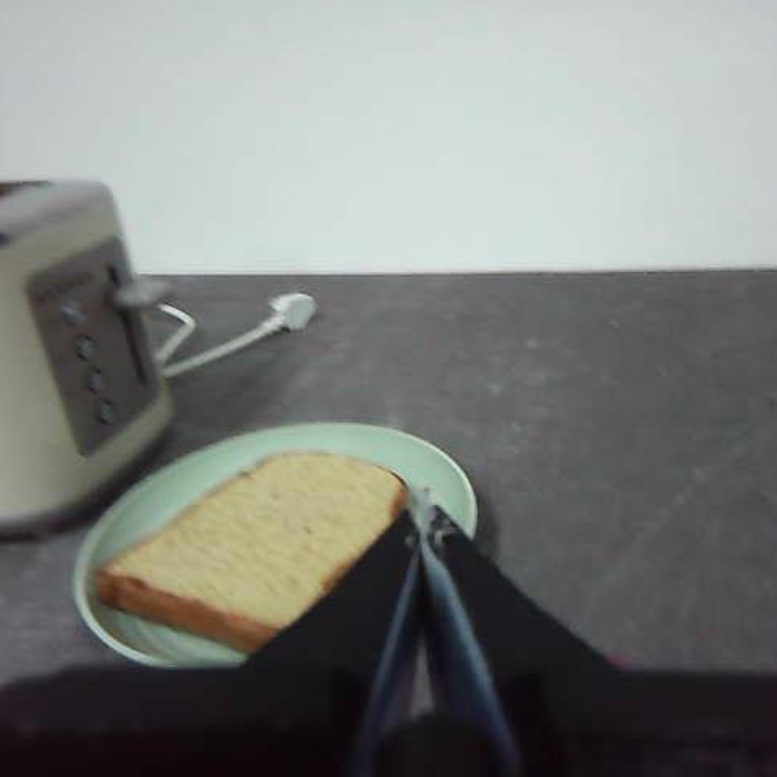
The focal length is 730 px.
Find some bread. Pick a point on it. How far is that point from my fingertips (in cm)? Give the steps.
Where the fingertips would meet: pixel (423, 527), depth ≈ 13.4 cm
Bread: pixel (243, 562), depth ≈ 35.0 cm
Ahead = object depth - fingertip depth = 35.0 - 13.4 = 21.6 cm
Right of the fingertips ≈ -8.6 cm
Down from the fingertips ≈ 5.9 cm
Total distance = √(ahead² + right² + down²) = √(21.6² + (-8.6)² + 5.9²) = 24.0 cm
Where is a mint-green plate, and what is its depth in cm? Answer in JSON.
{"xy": [157, 501], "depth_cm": 41.6}
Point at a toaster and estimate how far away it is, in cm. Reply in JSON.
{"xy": [34, 395], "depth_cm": 38.4}
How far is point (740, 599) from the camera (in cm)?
33.4
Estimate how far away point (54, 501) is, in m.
0.408
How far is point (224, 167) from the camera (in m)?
0.784
